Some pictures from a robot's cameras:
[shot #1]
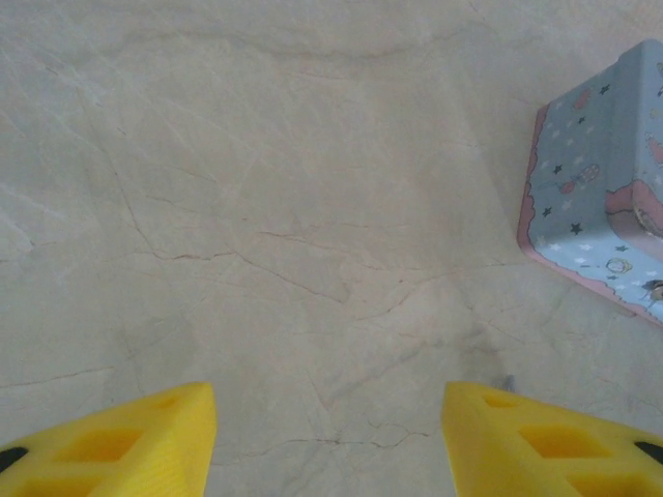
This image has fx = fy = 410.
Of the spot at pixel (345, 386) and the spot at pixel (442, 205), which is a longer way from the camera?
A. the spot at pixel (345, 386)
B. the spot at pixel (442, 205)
B

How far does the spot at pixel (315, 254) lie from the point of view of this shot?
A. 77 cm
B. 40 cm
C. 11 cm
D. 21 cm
D

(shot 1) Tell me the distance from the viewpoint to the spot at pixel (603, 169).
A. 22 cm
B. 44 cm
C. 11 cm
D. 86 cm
A

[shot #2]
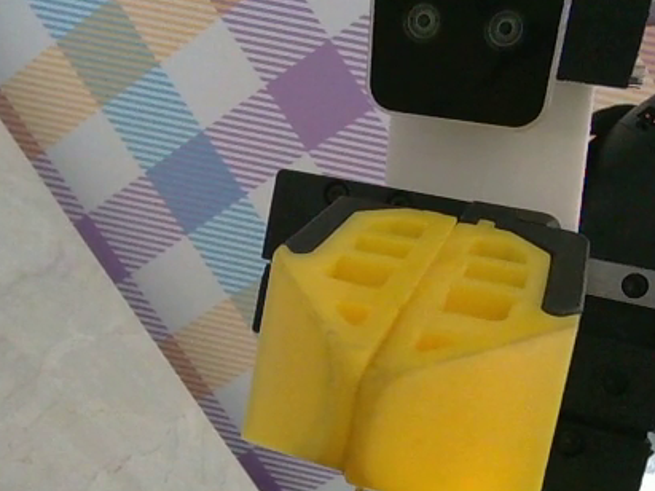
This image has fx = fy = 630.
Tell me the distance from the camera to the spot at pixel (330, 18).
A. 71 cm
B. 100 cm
A

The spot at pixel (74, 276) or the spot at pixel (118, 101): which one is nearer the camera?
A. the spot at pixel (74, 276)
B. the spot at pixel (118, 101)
A

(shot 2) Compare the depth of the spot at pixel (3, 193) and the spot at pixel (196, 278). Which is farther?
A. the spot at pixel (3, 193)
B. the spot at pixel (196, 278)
B

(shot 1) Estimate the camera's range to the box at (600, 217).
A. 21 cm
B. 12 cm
A

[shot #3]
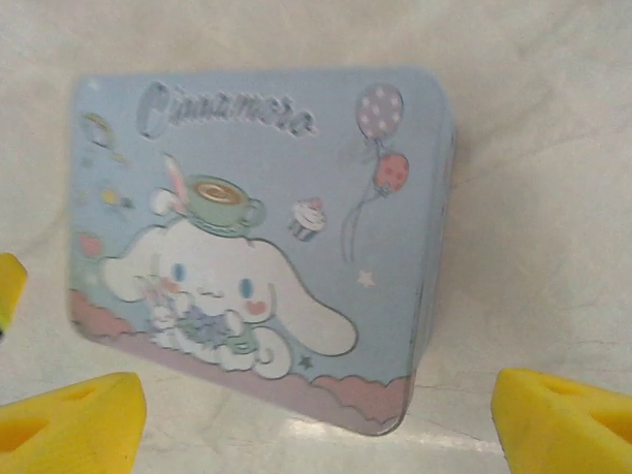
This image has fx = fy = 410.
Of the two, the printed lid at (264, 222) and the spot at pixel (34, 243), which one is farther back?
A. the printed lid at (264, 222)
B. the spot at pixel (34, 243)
B

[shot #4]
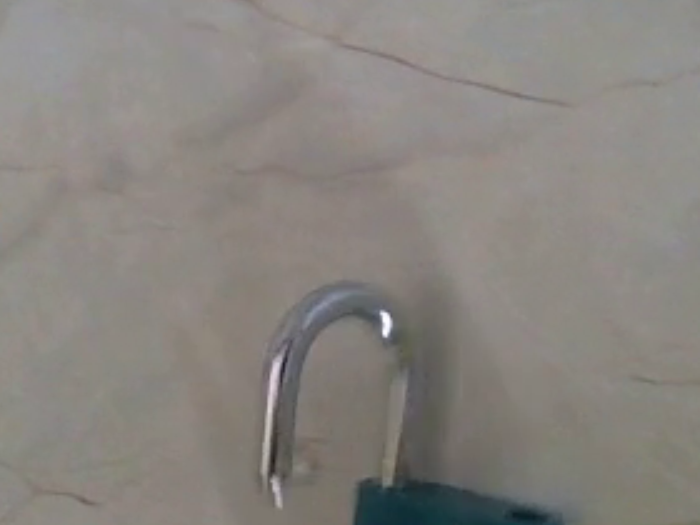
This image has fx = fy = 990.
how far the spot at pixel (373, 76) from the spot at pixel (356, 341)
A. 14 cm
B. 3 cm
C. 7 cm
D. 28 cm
B

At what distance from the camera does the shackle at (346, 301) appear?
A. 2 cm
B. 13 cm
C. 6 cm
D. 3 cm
B

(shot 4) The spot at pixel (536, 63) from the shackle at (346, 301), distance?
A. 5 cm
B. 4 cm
B

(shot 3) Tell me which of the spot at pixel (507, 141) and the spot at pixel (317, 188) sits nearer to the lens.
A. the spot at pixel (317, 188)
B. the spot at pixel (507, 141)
A

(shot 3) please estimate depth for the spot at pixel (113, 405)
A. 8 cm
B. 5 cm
A

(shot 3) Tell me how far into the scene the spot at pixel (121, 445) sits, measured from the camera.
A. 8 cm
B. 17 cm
A

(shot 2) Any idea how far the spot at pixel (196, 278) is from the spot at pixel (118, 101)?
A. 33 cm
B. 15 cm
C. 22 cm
C

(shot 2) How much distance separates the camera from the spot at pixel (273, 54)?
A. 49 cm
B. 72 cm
B

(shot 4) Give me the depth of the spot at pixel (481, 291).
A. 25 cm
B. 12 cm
B

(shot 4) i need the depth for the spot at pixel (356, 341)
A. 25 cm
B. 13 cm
B

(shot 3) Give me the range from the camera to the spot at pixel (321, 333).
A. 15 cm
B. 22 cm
A

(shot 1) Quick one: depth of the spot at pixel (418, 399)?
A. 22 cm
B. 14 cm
A

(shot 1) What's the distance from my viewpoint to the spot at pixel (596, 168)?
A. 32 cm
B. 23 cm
B

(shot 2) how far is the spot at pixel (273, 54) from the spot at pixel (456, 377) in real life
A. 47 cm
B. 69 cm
B

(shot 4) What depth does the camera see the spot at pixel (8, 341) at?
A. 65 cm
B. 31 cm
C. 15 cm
C

